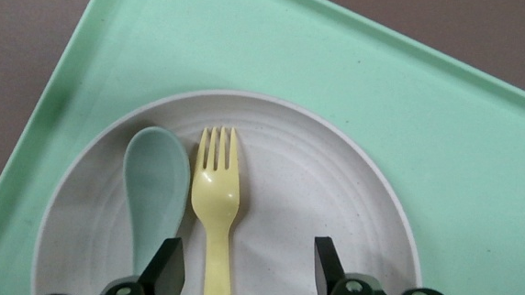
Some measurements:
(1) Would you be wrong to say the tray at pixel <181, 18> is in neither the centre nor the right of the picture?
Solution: no
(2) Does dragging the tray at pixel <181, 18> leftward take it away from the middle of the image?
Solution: yes
